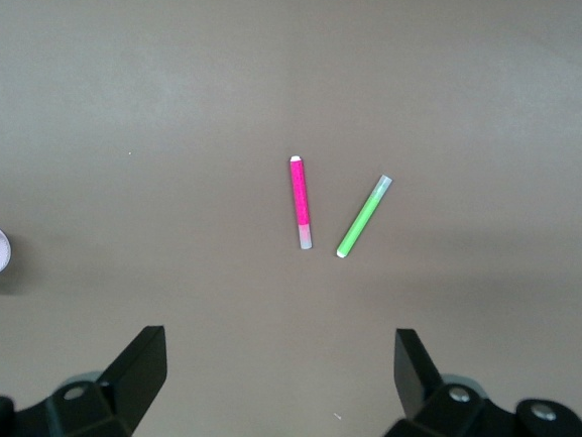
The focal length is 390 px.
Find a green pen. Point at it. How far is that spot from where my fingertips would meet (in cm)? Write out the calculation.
Where the fingertips would meet: at (284, 338), depth ≈ 16.4 cm
Green pen: at (384, 182), depth ≈ 54.6 cm
Ahead = object depth − fingertip depth = 54.6 − 16.4 = 38.2 cm
Right of the fingertips ≈ 11.5 cm
Down from the fingertips ≈ -8.0 cm
Straight-line distance = √(ahead² + right² + down²) = √(38.2² + 11.5² + (-8.0)²) = 40.7 cm
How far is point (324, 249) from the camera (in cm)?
57.0
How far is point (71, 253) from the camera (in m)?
0.58
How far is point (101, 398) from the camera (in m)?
0.11
